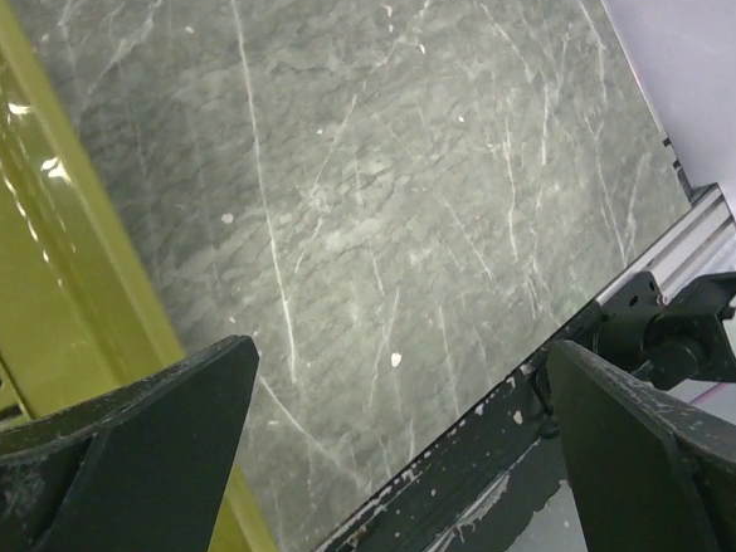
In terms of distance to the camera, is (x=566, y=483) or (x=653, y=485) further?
(x=566, y=483)

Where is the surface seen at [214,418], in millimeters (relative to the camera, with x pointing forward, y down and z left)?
(131, 34, 36)

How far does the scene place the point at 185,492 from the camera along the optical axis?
11.5cm

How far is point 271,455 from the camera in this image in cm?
37.1

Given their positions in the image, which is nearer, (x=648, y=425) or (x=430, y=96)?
(x=648, y=425)

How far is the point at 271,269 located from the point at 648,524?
328 millimetres

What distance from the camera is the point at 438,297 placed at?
0.442 m

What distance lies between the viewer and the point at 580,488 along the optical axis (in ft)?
0.389

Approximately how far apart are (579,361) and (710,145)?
0.643 m

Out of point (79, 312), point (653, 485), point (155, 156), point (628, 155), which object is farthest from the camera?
point (628, 155)

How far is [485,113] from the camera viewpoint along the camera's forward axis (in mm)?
488

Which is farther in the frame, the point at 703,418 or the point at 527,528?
the point at 527,528

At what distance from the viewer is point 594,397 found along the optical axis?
10.9 cm

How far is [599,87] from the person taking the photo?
1.839 ft

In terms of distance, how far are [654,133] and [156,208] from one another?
0.531 m

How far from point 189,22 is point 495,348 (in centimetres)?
33.9

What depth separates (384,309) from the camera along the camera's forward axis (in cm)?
42.0

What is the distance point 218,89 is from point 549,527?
0.442 m

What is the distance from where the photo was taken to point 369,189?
0.428 m

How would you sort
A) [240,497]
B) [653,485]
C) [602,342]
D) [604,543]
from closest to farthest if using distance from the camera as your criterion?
[653,485] → [604,543] → [240,497] → [602,342]

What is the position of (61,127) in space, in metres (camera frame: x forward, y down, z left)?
(0.191, -0.049, 0.101)

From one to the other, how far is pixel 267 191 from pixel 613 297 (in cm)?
35.4

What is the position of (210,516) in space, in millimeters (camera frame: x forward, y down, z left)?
(130, 56, 36)
